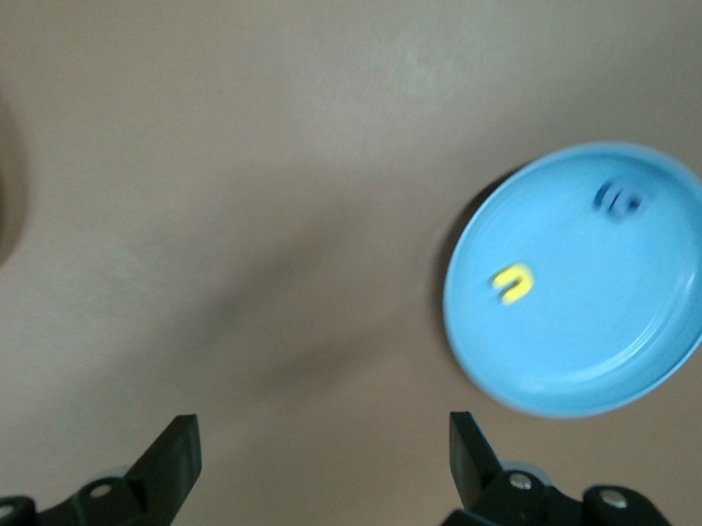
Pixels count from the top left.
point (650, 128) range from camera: 11.5 inches
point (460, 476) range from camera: 5.2 inches
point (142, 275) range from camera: 12.2 inches
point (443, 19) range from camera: 10.8 inches
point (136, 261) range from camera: 12.1 inches
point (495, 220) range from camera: 11.7 inches
